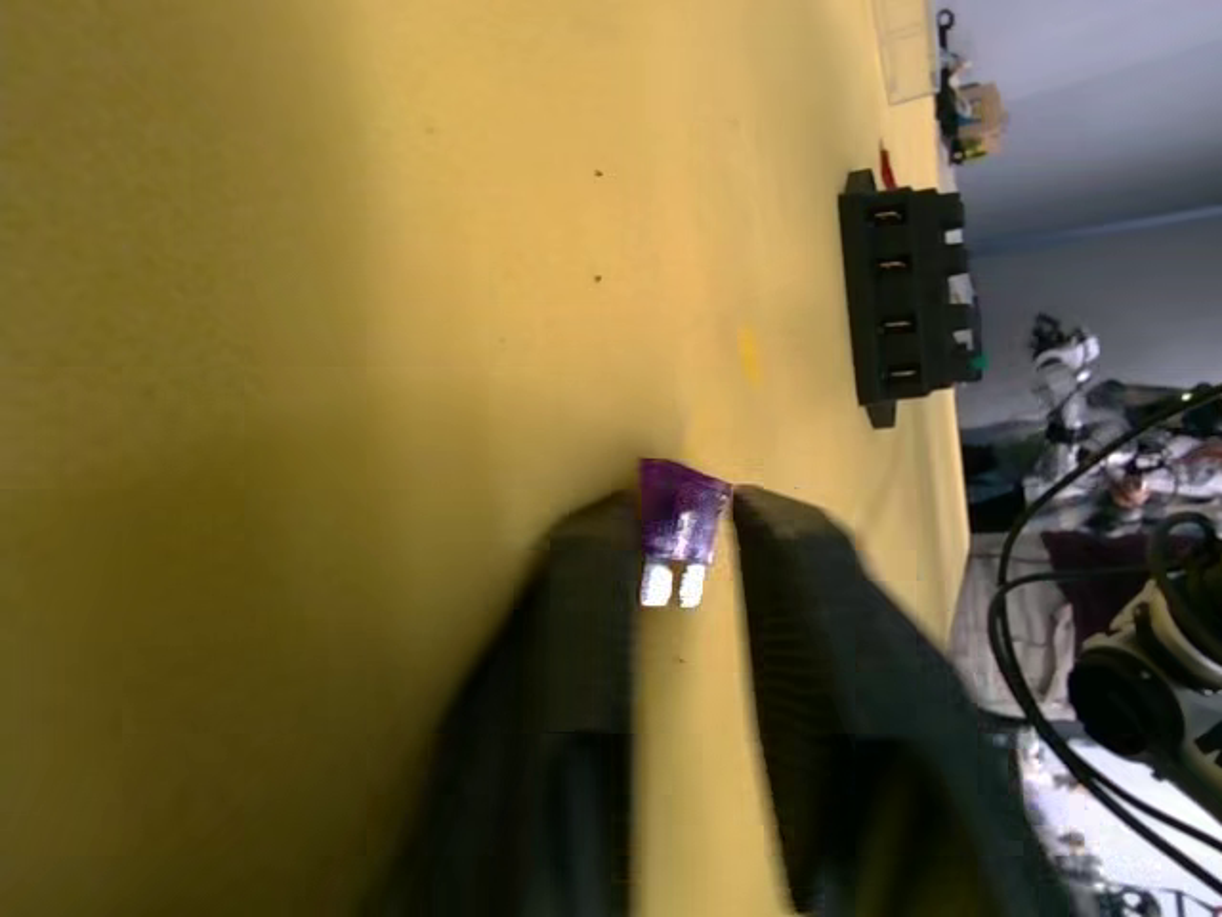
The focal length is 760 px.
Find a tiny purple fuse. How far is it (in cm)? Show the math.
Pixel: (682, 512)
Edges: (685, 465), (685, 606)
Size in the image = 606 - 465 = 141 px
True size ~ 1.9 cm
Distance from the camera = focal length * true size / size in the image = 760 * 1.9 / 141 = 10.2 cm
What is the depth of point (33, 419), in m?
0.046
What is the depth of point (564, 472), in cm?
8.7
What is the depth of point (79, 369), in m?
0.048
